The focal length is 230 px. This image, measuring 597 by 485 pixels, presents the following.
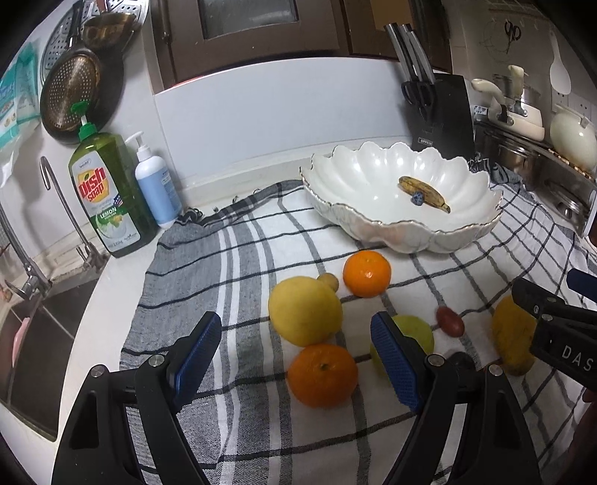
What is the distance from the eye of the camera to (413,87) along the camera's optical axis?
312 mm

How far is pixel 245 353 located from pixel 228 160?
36.0cm

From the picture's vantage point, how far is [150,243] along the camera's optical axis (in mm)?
355

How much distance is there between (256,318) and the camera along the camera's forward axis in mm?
209

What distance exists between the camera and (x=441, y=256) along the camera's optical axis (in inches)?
9.14

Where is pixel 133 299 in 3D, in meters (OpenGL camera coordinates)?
(-0.222, -0.063, -0.252)

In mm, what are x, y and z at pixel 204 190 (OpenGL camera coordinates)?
(-179, 125, -414)

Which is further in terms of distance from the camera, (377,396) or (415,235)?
(415,235)

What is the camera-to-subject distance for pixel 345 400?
126mm

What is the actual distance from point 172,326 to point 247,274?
105 millimetres

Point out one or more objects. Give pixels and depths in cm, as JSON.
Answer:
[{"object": "checked cloth", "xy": [246, 243], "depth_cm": 30.5}, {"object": "worktop", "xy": [111, 294], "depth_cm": 26.6}, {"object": "orange", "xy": [322, 375], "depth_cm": 12.5}, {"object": "lemon", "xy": [305, 310], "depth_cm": 15.3}, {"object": "green fruit", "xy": [419, 331], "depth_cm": 13.0}, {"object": "small reddish fruit", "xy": [450, 319], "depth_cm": 15.6}]

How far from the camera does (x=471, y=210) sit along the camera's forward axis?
25.7cm

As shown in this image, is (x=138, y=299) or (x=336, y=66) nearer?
(x=138, y=299)

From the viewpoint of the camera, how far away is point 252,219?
35.1 centimetres

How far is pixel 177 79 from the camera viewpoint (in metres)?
0.32

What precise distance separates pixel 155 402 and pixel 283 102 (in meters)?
0.45

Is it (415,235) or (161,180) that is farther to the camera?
(161,180)

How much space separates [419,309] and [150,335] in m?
0.27
